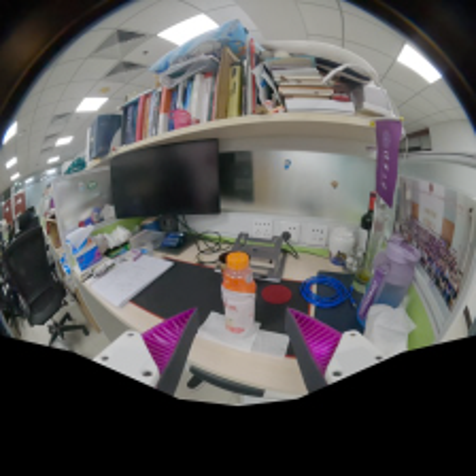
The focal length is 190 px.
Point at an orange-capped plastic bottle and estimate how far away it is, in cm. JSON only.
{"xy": [239, 290], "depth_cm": 32.0}
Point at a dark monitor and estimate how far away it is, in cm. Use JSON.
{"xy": [175, 179], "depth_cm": 73.3}
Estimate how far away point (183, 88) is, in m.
0.518
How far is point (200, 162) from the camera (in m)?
0.700
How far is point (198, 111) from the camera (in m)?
0.518
